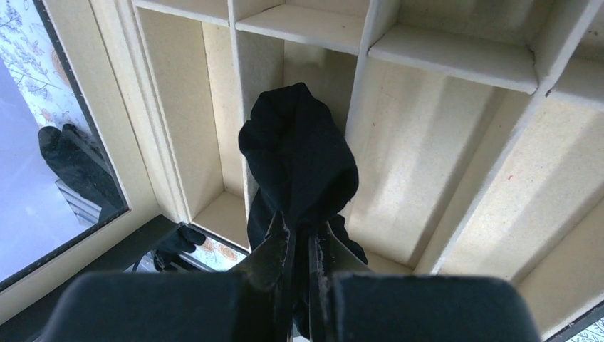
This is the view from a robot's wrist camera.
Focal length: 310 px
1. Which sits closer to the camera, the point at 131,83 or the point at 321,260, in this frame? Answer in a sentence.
Checking the point at 131,83 against the point at 321,260, the one with less depth is the point at 321,260.
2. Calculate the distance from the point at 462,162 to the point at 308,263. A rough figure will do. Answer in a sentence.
The direct distance between the point at 462,162 and the point at 308,263 works out to 0.13 metres.
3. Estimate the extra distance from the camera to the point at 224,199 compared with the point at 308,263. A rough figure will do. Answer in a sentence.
Taking the point at 308,263 as the reference, the point at 224,199 is farther away by 0.19 metres.
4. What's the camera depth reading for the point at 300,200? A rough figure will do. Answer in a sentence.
Measured from the camera, the point at 300,200 is 0.11 metres away.
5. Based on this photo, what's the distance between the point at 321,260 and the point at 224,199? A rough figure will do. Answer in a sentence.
The segment joining the point at 321,260 and the point at 224,199 has a length of 0.20 metres.
